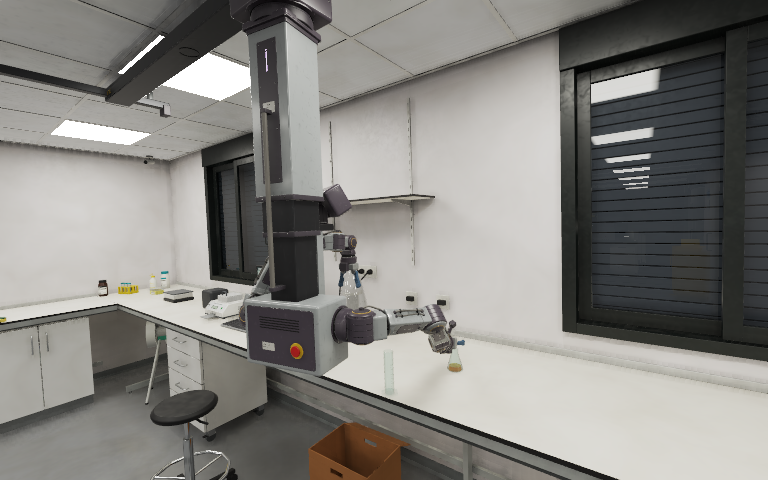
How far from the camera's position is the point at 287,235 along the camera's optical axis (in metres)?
1.02

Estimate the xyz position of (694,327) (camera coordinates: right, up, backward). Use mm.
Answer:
(1275, -359, -1406)

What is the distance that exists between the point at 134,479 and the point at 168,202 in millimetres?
3050

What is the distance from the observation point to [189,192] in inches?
155.63

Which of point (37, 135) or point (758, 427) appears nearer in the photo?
point (758, 427)

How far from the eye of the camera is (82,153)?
11.740ft

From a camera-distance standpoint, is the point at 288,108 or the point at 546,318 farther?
the point at 546,318

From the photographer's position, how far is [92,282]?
11.956ft

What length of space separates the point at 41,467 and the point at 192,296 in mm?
1477

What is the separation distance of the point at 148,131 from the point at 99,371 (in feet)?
8.74

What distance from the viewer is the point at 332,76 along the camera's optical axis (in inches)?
79.74

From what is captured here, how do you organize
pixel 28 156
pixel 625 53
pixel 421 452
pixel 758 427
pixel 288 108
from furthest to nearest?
pixel 28 156 → pixel 421 452 → pixel 625 53 → pixel 758 427 → pixel 288 108

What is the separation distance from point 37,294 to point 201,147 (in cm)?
209.5

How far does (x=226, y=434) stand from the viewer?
2616 millimetres

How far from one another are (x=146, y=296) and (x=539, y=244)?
3758 millimetres

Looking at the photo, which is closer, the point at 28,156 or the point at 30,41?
the point at 30,41

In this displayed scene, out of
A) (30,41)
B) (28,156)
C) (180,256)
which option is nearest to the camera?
(30,41)

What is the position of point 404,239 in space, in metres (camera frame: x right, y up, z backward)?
(0.131, 0.003, -2.182)

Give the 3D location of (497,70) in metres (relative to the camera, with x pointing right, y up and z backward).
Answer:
(0.587, 0.877, -1.771)

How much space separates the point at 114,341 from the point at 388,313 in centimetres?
415.8

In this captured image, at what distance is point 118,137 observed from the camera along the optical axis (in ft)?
10.29

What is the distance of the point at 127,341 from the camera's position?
3.89 metres

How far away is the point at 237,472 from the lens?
2203 millimetres
